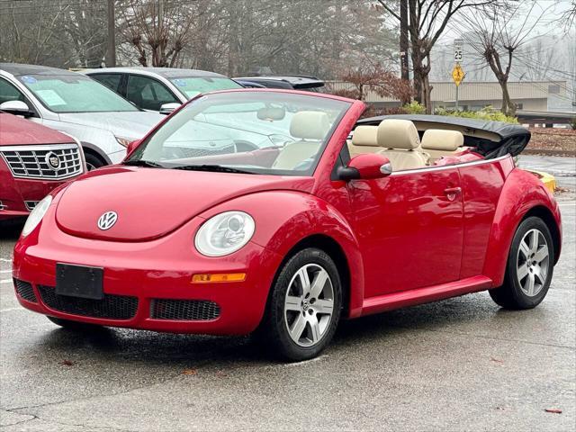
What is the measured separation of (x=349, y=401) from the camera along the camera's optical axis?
5312 mm

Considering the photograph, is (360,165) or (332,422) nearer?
(332,422)

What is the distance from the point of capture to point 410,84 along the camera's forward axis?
3391cm

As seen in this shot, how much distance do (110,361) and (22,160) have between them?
487 cm

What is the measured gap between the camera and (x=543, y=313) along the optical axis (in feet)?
25.6

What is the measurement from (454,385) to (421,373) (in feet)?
0.89

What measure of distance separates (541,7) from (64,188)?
36586 mm

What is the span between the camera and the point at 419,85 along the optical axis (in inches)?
1302

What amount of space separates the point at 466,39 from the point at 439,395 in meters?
37.0

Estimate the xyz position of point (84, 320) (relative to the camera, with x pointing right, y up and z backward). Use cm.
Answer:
(-102, -53, -573)

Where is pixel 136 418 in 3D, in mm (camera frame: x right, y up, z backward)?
(-646, -861, -4875)

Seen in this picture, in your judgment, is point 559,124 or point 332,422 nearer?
point 332,422

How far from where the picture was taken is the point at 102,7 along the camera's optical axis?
52.1m

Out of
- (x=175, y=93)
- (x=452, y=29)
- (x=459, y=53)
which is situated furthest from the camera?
(x=452, y=29)

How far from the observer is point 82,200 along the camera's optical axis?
6.02m

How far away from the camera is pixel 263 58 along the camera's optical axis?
63.9 metres

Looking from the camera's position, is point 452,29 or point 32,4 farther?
point 32,4

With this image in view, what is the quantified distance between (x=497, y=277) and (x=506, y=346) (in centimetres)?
78

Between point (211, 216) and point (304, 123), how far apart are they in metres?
1.10

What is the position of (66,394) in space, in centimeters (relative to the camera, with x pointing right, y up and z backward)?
(-102, -82, -525)

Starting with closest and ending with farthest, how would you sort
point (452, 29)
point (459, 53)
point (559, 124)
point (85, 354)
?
1. point (85, 354)
2. point (459, 53)
3. point (452, 29)
4. point (559, 124)

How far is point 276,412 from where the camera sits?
199 inches

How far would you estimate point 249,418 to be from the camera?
16.2 feet
